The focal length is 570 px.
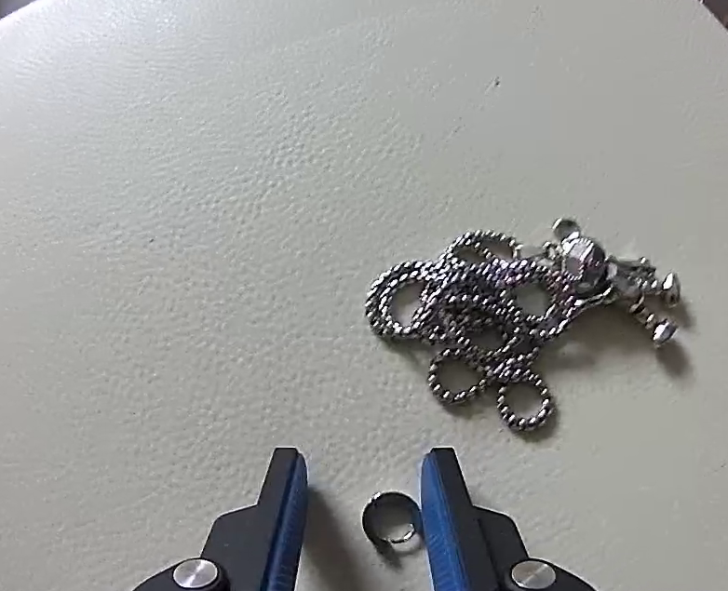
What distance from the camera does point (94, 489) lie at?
0.121 m

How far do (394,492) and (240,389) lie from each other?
0.140ft

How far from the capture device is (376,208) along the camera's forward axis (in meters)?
0.146

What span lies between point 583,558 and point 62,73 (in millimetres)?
210

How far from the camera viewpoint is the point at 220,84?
0.160 m

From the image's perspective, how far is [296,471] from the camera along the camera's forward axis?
4.34 inches

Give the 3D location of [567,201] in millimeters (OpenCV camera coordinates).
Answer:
(55, -25, 146)

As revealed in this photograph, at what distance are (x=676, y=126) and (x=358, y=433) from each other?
13.2 centimetres

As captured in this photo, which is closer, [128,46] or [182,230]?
[182,230]

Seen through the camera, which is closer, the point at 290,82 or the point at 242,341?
the point at 242,341

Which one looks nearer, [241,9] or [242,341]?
[242,341]

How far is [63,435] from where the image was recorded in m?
0.126

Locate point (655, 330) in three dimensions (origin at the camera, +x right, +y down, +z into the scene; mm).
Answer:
(73, 8, 130)

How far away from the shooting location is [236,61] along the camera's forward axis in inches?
6.40

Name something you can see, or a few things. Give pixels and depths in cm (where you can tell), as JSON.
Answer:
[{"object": "pendant", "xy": [505, 307], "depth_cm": 13.1}, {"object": "white table", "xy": [187, 153], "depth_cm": 15.2}, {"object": "small silver ring", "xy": [392, 519]}]

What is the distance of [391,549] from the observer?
0.118 metres

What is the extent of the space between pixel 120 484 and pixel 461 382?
85 mm

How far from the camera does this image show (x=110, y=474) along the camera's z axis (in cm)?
12.3
